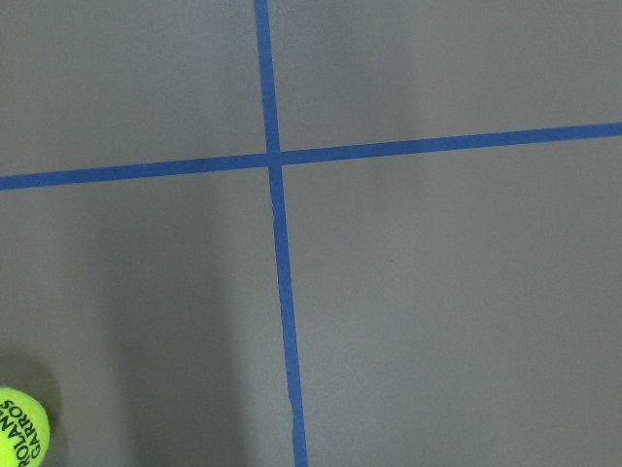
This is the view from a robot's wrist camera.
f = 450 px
distance camera the surface at [406, 398]
Answer in a sentence.
=> The camera is separated from the surface at [406, 398] by 13.5 inches.
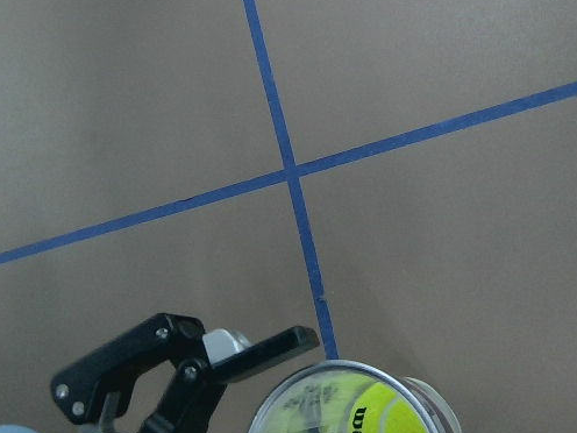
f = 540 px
distance camera the surface at [157, 33]
Answer in a sentence.
=> The camera is separated from the surface at [157, 33] by 19.4 inches.
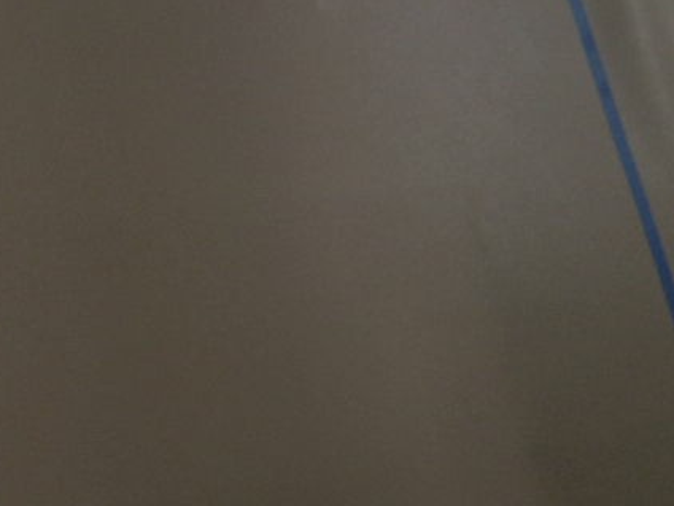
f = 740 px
distance camera the surface at [40, 455]
Answer in a sentence.
=> The camera is separated from the surface at [40, 455] by 12.5 inches.
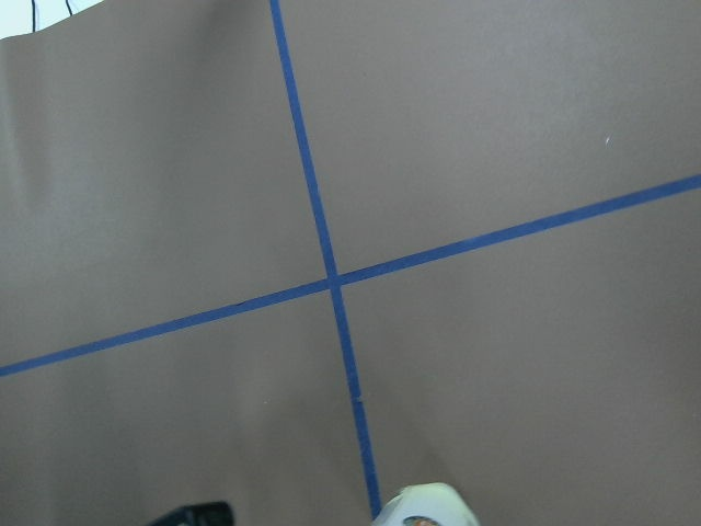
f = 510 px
distance camera the surface at [311, 182]
Answer in a sentence.
=> The camera is separated from the surface at [311, 182] by 19.1 inches.
